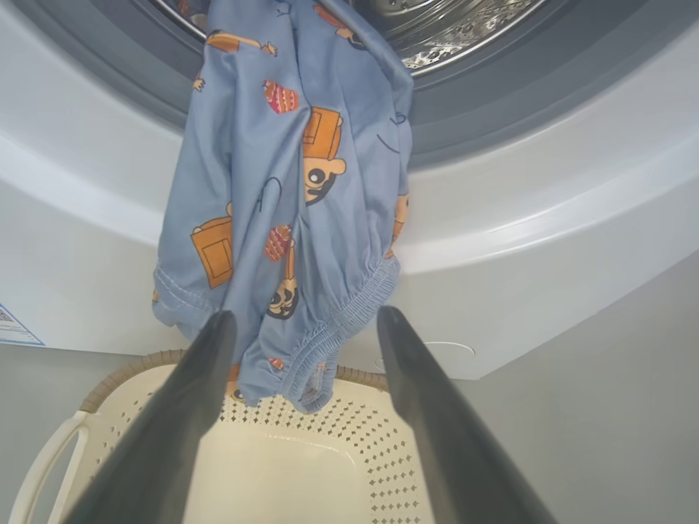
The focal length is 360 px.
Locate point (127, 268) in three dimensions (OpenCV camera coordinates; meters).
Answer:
(-0.159, 0.004, 0.241)

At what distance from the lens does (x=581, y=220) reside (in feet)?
0.781

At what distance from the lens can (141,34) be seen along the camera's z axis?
16.2 centimetres

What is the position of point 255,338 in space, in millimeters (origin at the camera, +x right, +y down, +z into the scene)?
(-59, 48, 215)

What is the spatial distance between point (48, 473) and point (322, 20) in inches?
13.15

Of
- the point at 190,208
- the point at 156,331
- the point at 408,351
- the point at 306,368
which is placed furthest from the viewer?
the point at 156,331

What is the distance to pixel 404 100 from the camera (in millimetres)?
206

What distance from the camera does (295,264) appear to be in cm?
19.5

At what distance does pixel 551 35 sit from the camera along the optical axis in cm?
18.8

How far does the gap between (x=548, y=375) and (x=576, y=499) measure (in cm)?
16.8

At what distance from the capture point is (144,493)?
5.4 centimetres

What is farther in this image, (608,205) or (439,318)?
(439,318)

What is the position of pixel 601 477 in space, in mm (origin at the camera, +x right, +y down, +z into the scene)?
(333, 286, 470)

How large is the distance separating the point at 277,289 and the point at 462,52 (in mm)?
184

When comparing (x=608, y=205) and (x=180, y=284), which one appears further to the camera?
(x=608, y=205)

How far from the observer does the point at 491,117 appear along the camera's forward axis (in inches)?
7.66

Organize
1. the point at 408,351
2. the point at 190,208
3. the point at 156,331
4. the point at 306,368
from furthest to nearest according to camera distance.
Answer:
the point at 156,331
the point at 306,368
the point at 190,208
the point at 408,351

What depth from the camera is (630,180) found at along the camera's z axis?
22.3 cm

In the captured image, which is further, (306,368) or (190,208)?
(306,368)

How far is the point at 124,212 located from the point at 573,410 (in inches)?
24.19

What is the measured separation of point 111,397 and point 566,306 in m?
0.385

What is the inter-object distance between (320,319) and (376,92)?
0.130 meters

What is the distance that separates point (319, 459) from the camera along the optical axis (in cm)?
38.5
